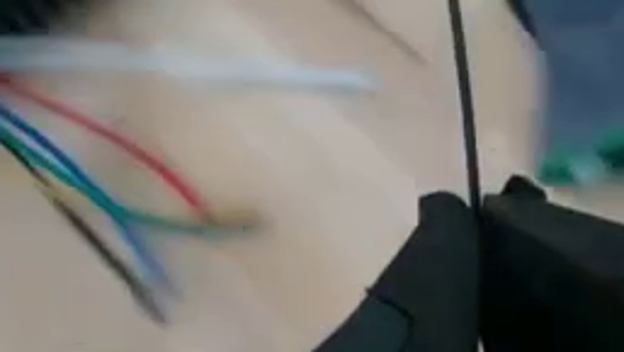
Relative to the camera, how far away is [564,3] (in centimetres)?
34.1

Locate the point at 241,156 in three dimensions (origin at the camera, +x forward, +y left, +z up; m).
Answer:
(0.411, 0.035, 0.011)

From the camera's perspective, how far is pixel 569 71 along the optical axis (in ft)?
1.09

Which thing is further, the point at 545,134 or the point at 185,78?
the point at 185,78

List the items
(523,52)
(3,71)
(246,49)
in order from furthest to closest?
(3,71), (246,49), (523,52)

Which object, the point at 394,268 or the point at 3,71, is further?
the point at 3,71

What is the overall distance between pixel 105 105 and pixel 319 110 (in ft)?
0.44

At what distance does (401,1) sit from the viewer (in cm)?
39.0

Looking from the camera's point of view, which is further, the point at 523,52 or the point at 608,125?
the point at 523,52

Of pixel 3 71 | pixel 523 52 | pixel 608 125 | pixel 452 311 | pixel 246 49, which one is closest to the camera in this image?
pixel 452 311

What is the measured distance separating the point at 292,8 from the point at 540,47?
0.14 meters

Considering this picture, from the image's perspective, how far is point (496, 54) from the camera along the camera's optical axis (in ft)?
1.19

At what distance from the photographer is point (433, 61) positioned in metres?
0.38

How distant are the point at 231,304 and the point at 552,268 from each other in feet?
1.09

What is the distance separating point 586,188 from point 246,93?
18.2 cm

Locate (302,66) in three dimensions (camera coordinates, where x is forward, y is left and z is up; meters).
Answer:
(0.407, 0.004, 0.057)

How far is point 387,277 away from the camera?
0.08m

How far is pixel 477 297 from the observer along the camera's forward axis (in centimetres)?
7.5

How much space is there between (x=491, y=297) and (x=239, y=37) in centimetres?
35.8

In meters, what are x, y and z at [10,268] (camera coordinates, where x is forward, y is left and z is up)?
(0.460, 0.163, -0.049)

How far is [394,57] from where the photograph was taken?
38.5 cm

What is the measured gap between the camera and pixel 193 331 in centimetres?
40.2

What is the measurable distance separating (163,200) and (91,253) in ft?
0.16
